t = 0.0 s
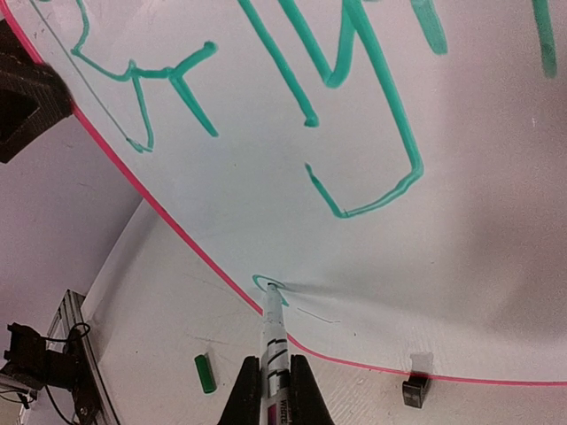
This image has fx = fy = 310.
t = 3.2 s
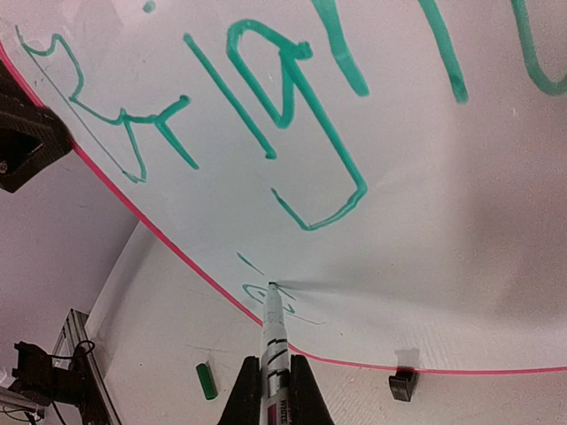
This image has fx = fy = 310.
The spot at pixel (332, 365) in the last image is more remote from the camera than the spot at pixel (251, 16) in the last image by 7.2 in.
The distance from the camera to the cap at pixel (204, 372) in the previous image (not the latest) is 11.3 in.
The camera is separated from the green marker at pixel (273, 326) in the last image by 4.3 in.
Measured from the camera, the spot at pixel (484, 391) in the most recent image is 6.2 in away.
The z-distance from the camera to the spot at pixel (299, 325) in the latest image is 7.3 in.
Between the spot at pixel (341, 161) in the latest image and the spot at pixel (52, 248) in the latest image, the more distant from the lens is the spot at pixel (52, 248) in the latest image.
